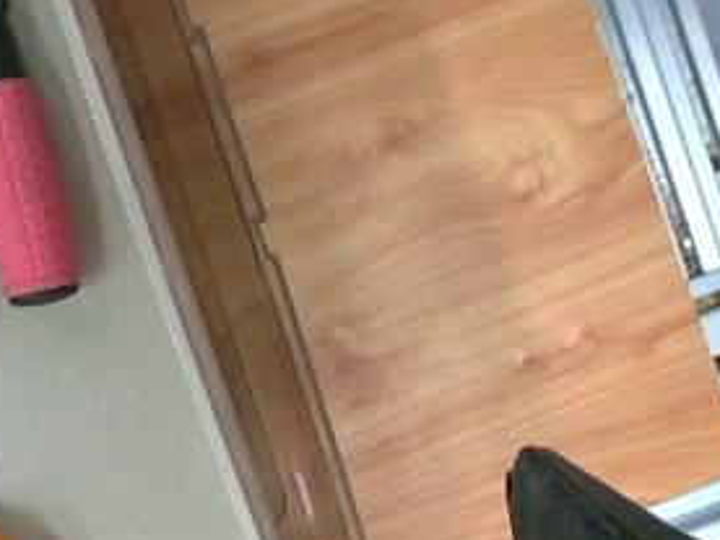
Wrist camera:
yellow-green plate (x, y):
no yellow-green plate in view
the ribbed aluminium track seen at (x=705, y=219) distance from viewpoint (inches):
19.8
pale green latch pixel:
not in this picture
